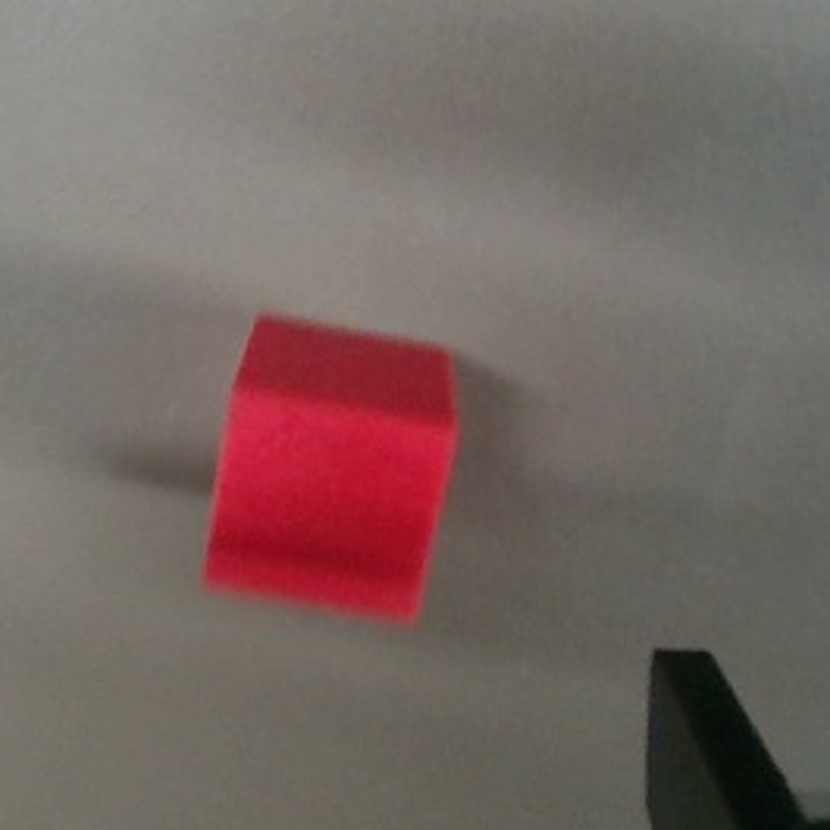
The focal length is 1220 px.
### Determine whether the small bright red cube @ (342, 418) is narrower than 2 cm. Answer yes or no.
No

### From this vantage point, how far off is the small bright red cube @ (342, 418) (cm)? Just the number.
17.9

